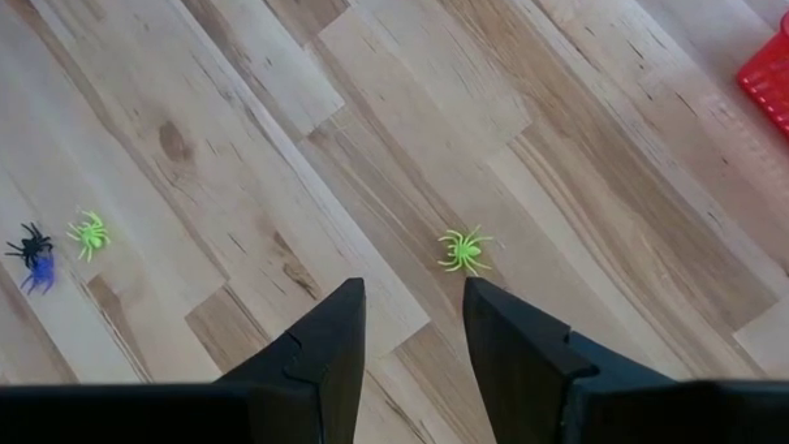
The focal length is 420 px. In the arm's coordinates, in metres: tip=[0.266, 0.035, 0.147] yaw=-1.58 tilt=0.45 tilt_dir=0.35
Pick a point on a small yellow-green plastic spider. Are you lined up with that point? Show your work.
Small yellow-green plastic spider: pixel (466, 250)
Where the gripper would land: (438, 269)
Offset right in the image ≈ 0.017 m
Offset up in the image ≈ 0.012 m
Image right, in the arm's axes = (cos(yaw), sin(yaw)) = (cos(-1.58), sin(-1.58)) = (-0.009, -1.000)
Image up, in the arm's axes = (-sin(yaw), cos(yaw)) = (1.000, -0.009)
Move = offset right · image right + offset up · image up = 0.017 · (-0.009, -1.000) + 0.012 · (1.000, -0.009) = (0.012, -0.017) m
Goal = tip + move = (0.266, 0.035) + (0.012, -0.017) = (0.278, 0.018) m
Length of the move = √(0.012² + (-0.017)²) = 0.021 m
Lined up (within 0.02 m)? 0.021 ≥ 0.02, so no
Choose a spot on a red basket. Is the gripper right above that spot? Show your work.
Red basket: pixel (764, 73)
Where the gripper would land: (438, 269)
Offset right in the image ≈ 0.181 m
Offset up in the image ≈ 0.111 m
Image right, in the arm's axes = (cos(yaw), sin(yaw)) = (cos(-1.58), sin(-1.58)) = (-0.009, -1.000)
Image up, in the arm's axes = (-sin(yaw), cos(yaw)) = (1.000, -0.009)
Move = offset right · image right + offset up · image up = 0.181 · (-0.009, -1.000) + 0.111 · (1.000, -0.009) = (0.109, -0.182) m
Goal = tip + move = (0.266, 0.035) + (0.109, -0.182) = (0.375, -0.147) m
Length of the move = √(0.109² + (-0.182)²) = 0.212 m
Lined up (within 0.02 m)? 0.212 ≥ 0.02, so no
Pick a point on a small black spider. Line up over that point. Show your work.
Small black spider: pixel (38, 242)
Where the gripper would land: (438, 269)
Offset right in the image ≈ -0.284 m
Offset up in the image ≈ 0.016 m
Image right, in the arm's axes = (cos(yaw), sin(yaw)) = (cos(-1.58), sin(-1.58)) = (-0.009, -1.000)
Image up, in the arm's axes = (-sin(yaw), cos(yaw)) = (1.000, -0.009)
Move = offset right · image right + offset up · image up = -0.284 · (-0.009, -1.000) + 0.016 · (1.000, -0.009) = (0.019, 0.284) m
Goal = tip + move = (0.266, 0.035) + (0.019, 0.284) = (0.285, 0.319) m
Length of the move = √(0.019² + 0.284²) = 0.285 m
Lined up before moving (within 0.02 m)? 0.285 ≥ 0.02, so no
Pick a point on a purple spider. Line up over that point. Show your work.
Purple spider: pixel (41, 276)
Where the gripper would land: (438, 269)
Offset right in the image ≈ -0.281 m
Offset up in the image ≈ -0.008 m
Image right, in the arm's axes = (cos(yaw), sin(yaw)) = (cos(-1.58), sin(-1.58)) = (-0.009, -1.000)
Image up, in the arm's axes = (-sin(yaw), cos(yaw)) = (1.000, -0.009)
Move = offset right · image right + offset up · image up = -0.281 · (-0.009, -1.000) + (-0.008) · (1.000, -0.009) = (-0.005, 0.281) m
Goal = tip + move = (0.266, 0.035) + (-0.005, 0.281) = (0.261, 0.316) m
Length of the move = √((-0.005)² + 0.281²) = 0.281 m
Lined up before moving (within 0.02 m)? 0.281 ≥ 0.02, so no
